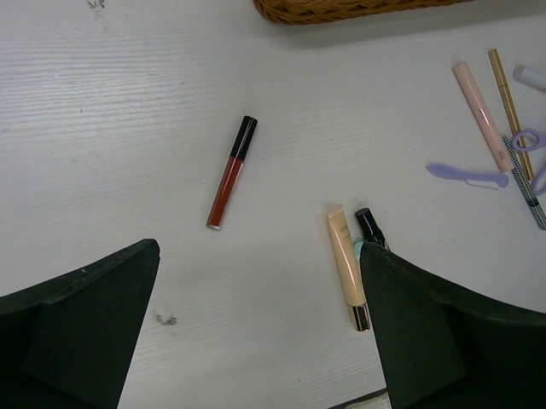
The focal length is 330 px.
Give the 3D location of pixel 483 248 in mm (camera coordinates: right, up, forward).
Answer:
(242, -44, 374)

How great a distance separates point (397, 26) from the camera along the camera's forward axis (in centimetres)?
32.6

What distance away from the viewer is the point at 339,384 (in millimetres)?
347

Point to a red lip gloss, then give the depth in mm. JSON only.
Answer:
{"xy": [231, 173], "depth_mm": 291}

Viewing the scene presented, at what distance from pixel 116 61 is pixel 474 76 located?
1.164 feet

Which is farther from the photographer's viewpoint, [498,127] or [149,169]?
[498,127]

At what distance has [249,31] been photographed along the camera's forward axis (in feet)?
0.960

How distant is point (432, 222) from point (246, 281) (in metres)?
0.208

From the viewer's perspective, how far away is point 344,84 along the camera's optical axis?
31.8cm

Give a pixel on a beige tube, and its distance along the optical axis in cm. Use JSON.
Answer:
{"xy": [348, 267], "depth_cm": 32.1}

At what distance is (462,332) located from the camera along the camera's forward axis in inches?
2.78

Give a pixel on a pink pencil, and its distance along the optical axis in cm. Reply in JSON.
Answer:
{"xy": [481, 115], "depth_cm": 34.9}

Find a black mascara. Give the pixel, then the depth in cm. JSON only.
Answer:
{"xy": [368, 223], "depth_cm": 32.2}

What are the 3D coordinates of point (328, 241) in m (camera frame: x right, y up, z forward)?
(0.057, -0.031, 0.327)

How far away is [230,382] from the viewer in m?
0.317

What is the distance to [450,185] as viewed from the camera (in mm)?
356

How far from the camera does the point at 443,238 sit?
359 mm

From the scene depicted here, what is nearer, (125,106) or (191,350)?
(125,106)

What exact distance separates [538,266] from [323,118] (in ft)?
1.061

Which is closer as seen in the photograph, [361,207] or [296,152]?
[296,152]

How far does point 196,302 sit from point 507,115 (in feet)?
1.267
